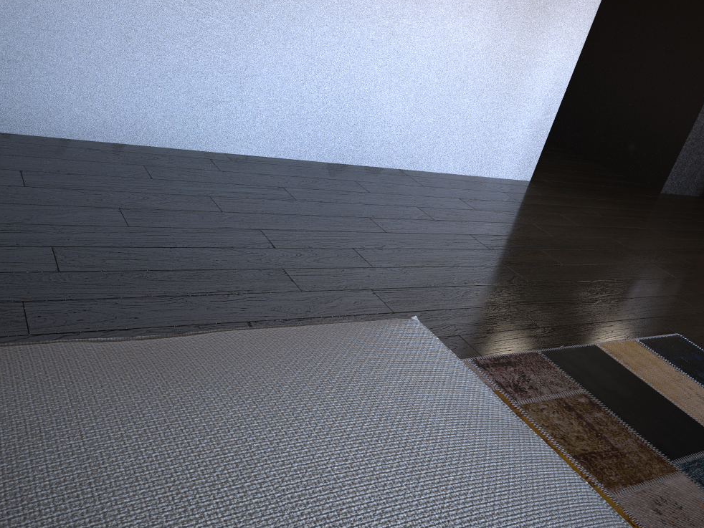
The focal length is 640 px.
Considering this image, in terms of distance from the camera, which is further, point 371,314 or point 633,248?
point 633,248

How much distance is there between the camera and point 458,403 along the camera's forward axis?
1.00 meters

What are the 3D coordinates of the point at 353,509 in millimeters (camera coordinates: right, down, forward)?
(1, 273, 704)

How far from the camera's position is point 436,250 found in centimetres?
265

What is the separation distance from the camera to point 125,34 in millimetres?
2622

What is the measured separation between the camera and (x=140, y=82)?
2738 mm

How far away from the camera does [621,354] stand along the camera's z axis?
2.18m

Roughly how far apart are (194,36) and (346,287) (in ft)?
4.60

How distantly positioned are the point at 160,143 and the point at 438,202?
1.38 m

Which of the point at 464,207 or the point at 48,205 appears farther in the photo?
the point at 464,207

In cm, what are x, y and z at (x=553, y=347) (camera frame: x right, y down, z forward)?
(67, 28, 212)

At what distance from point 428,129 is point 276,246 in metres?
1.68

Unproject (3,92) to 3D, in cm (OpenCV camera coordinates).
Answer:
(-137, -68, 251)

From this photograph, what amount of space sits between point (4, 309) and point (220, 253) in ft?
2.34

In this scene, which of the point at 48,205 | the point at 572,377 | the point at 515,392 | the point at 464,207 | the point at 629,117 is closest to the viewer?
the point at 515,392

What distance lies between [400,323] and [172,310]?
2.49 ft

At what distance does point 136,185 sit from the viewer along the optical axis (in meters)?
2.44

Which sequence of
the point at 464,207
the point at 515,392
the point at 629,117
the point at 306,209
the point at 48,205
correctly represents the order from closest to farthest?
1. the point at 515,392
2. the point at 48,205
3. the point at 306,209
4. the point at 464,207
5. the point at 629,117

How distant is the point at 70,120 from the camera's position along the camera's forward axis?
2676mm

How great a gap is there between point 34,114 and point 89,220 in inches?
32.5

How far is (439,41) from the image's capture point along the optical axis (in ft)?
11.1

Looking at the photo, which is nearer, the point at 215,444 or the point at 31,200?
the point at 215,444

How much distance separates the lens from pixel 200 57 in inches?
111
